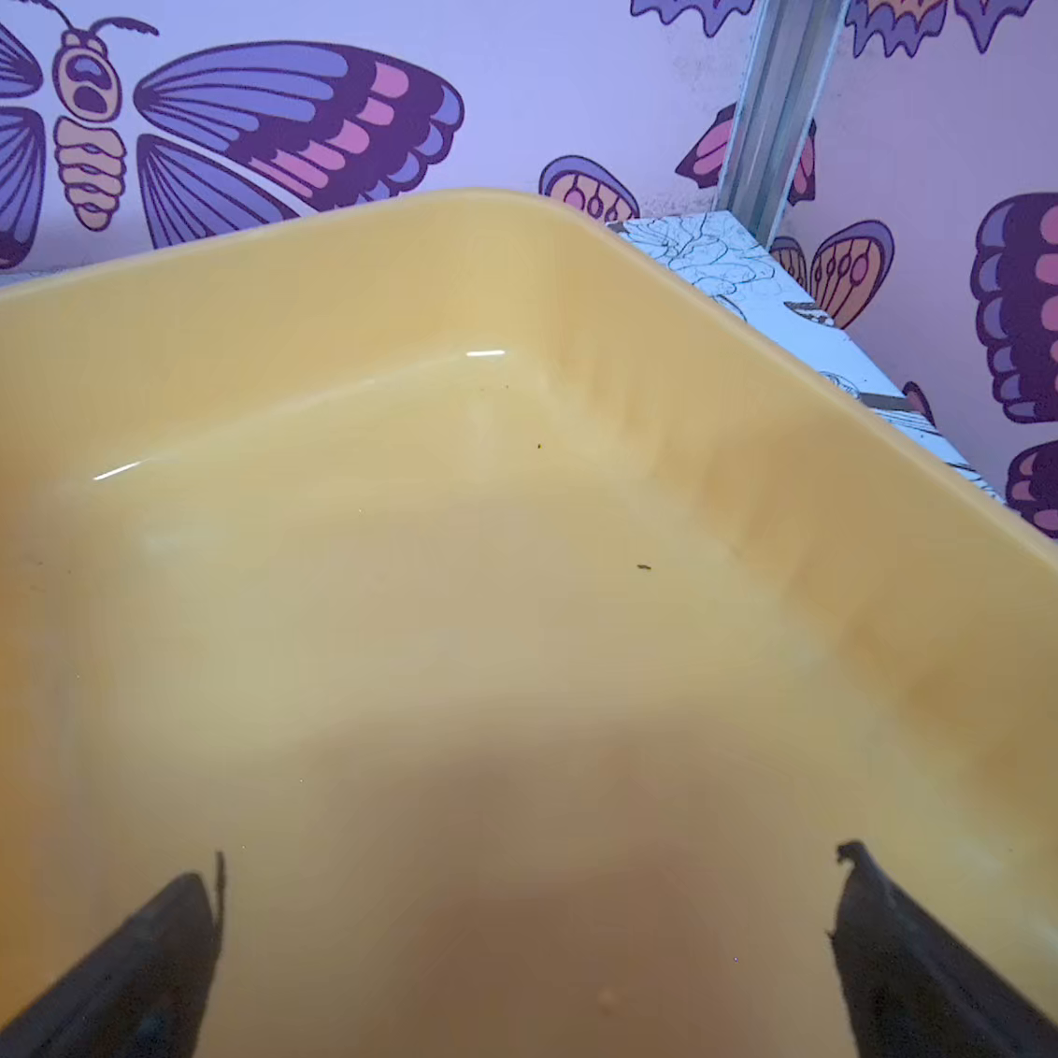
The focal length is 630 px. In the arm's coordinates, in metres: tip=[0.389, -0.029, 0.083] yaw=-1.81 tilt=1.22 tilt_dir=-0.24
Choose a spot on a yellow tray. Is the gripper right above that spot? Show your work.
Yellow tray: pixel (354, 547)
Going straight down, the gripper lands at: (517, 1004)
Error right in the image ≈ -0.060 m
Error up in the image ≈ 0.123 m
Image right, in the arm's axes = (cos(yaw), sin(yaw)) = (cos(-1.81), sin(-1.81)) = (-0.237, -0.972)
Image up, in the arm's axes = (-sin(yaw), cos(yaw)) = (0.972, -0.237)
Move = error right × image right + error up × image up = -0.060 × (-0.237, -0.972) + 0.123 × (0.972, -0.237) = (0.134, 0.029) m
Target = tip + move = (0.389, -0.029) + (0.134, 0.029) = (0.523, 0.000) m
Distance to move = √(0.134² + 0.029²) = 0.137 m
Lined up (within 0.02 m)? 0.137 ≥ 0.02, so no
